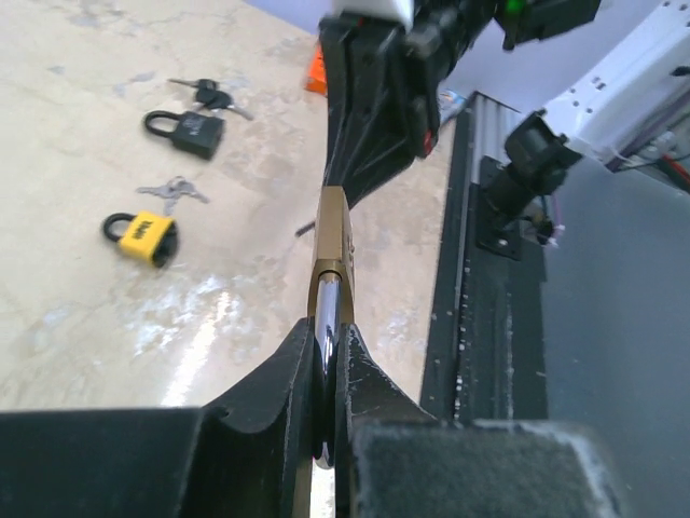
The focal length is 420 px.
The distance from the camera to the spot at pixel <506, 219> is 61 centimeters.
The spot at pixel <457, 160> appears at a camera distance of 68 centimeters.
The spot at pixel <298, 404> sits 9 centimeters from the camera.
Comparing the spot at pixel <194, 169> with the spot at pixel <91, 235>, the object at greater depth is the spot at pixel <194, 169>.
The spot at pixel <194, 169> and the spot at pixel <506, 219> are 43 centimeters apart.
